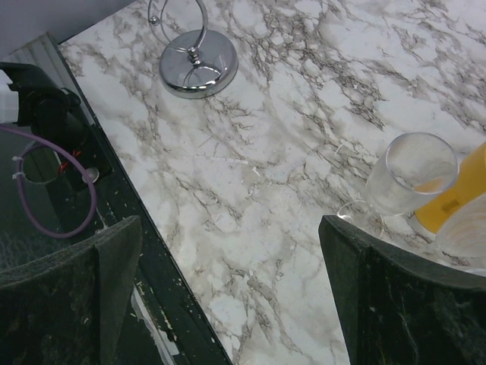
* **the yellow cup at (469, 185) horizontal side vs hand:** right
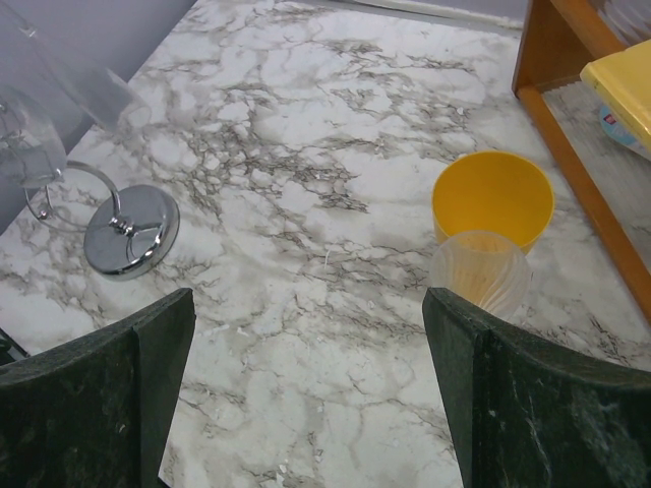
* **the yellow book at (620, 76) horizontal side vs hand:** right
